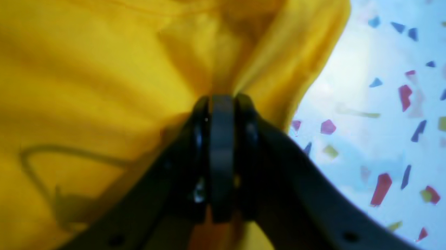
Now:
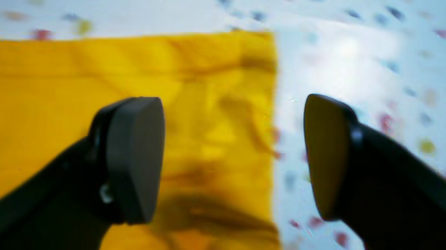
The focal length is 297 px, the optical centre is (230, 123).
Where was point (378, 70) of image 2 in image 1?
[397, 37]
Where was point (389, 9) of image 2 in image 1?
out of view
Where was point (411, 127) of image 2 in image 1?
[431, 101]
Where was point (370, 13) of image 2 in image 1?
out of view
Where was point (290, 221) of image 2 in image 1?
hidden
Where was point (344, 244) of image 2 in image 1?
hidden
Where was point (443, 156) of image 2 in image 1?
out of view
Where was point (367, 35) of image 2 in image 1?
out of view
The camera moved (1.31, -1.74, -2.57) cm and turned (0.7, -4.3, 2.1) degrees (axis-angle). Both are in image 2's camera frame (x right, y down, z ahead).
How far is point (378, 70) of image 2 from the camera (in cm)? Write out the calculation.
Same point in image 1: (397, 37)
Lens distortion: small
Corrected for the turn = (397, 37) rotated by (-0.7, 4.3, -2.1) degrees = (424, 30)
Shift in x = 424 - 378 = 46 px
Pixels from centre = 424 - 230 = 194 px
Depth = (focal length × move right - pixels from centre × move ahead) / shift = (297 × 1.31 - 194 × (-2.57)) / 46 = (389.07 - (-498.58)) / 46 = 887.65 / 46 = 19.3 cm
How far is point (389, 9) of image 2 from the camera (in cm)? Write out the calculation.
Same point in image 1: out of view, so can't triangulate
Estimated depth ≈ 19.5 cm
